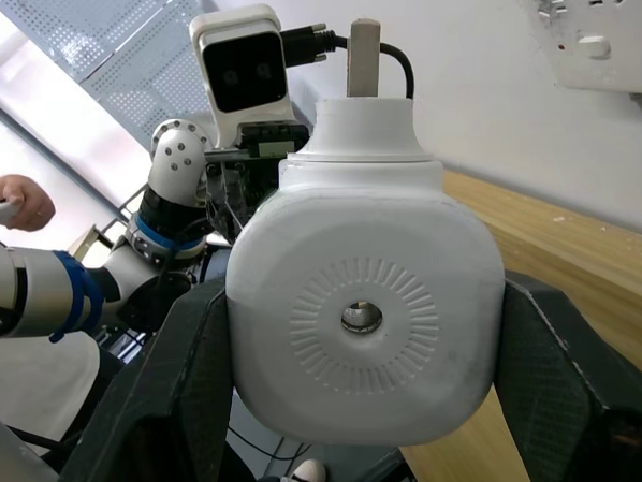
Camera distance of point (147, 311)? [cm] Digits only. 35.7
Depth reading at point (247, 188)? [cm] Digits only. 21.6
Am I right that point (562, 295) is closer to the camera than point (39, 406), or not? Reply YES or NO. YES.
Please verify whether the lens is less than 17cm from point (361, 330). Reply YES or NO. YES.
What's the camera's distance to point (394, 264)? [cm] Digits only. 8.2
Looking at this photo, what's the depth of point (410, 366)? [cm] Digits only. 8.6
